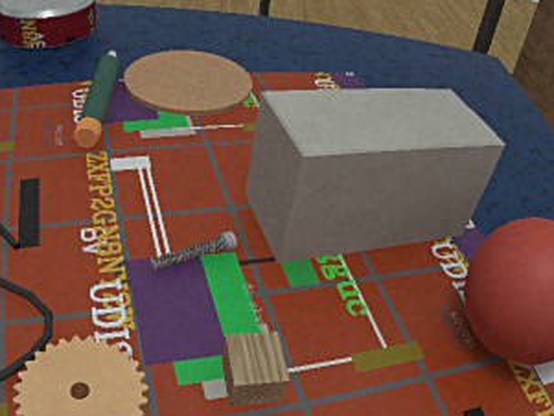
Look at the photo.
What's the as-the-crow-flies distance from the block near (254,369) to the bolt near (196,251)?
7.4cm
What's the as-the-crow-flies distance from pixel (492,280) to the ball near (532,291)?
1.9cm
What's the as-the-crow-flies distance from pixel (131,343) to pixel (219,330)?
3.9cm
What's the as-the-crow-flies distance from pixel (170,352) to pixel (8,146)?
17.6cm
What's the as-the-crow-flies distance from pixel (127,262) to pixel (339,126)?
11.7cm
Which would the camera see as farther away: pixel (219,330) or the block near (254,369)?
Pixel (219,330)
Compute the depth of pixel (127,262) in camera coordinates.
25.6cm
